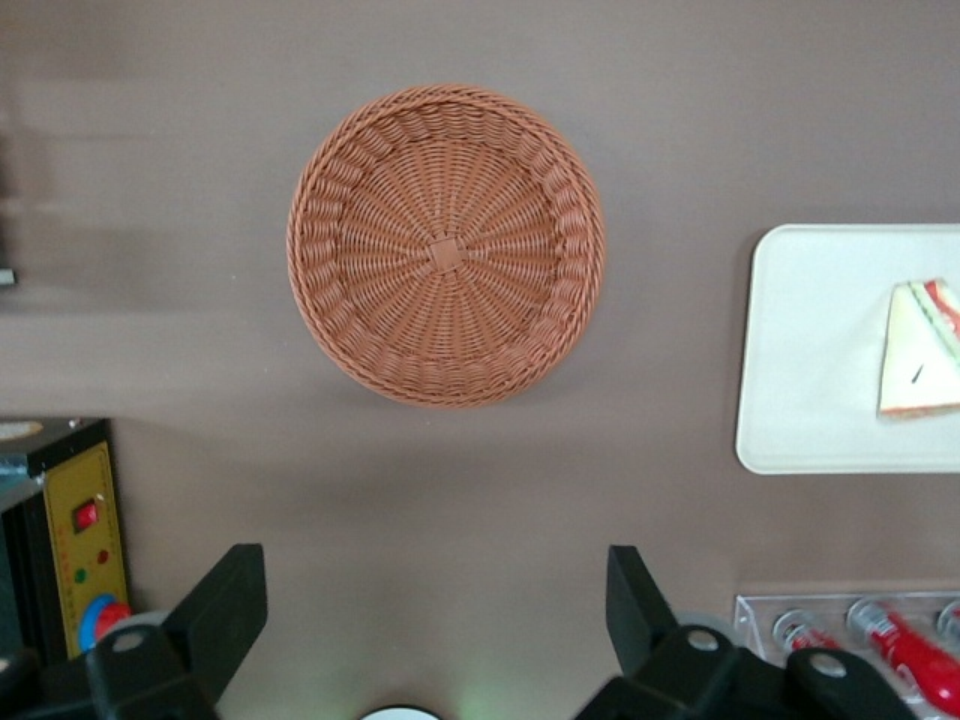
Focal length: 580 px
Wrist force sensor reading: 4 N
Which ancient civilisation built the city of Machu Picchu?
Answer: The Inca civilisation
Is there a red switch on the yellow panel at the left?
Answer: Yes, there is.
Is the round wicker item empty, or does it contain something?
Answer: The round wicker item is empty.
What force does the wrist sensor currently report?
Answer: The wrist sensor reports a force of 4 N.
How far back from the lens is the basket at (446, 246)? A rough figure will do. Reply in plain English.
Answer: The camera is 58 centimetres from the basket at (446, 246).
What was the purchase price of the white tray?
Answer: The price of the white tray cannot be determined from the photo.
